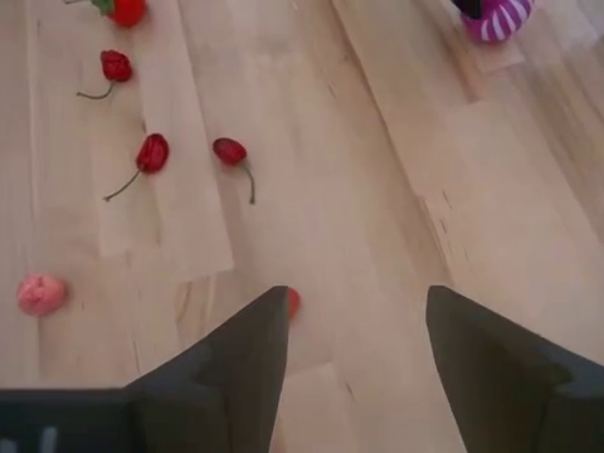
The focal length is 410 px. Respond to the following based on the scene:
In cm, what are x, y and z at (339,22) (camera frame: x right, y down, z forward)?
(3.4, -18.4, 36.5)

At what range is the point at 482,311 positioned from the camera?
8.6 centimetres

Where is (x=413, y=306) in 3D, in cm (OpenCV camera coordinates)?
(7.5, 5.4, 26.9)

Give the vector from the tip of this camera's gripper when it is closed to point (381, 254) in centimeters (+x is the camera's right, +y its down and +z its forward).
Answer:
(4.0, 0.1, 17.5)

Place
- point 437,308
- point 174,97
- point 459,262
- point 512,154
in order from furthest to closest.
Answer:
point 174,97 > point 512,154 > point 459,262 > point 437,308

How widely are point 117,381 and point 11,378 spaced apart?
71 mm

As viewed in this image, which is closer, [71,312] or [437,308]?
[437,308]

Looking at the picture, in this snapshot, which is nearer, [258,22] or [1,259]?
[1,259]

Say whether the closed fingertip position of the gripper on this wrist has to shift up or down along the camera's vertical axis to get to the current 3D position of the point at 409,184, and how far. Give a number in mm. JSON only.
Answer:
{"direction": "up", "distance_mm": 51}

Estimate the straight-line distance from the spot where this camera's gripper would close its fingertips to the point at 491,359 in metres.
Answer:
0.041

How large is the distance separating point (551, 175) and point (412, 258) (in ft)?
0.416

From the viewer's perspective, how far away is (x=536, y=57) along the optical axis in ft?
1.097

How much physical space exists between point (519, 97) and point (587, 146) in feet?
0.212

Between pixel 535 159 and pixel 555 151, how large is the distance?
0.018m

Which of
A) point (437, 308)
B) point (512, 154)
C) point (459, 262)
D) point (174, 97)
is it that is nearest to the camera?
point (437, 308)

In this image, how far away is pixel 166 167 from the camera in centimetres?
32.4

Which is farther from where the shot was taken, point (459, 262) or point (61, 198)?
point (61, 198)

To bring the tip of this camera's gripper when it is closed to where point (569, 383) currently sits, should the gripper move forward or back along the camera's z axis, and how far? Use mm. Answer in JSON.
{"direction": "back", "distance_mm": 52}

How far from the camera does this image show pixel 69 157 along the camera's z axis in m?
0.334

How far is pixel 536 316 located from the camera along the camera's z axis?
0.260m

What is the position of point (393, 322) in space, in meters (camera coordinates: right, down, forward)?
(0.061, 0.064, 0.267)

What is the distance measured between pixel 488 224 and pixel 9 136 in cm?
38.6

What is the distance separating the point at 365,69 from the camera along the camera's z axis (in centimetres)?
34.3

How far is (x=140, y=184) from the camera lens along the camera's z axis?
1.051 ft

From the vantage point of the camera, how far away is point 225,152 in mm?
308

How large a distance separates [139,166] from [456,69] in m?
0.269

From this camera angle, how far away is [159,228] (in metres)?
0.305
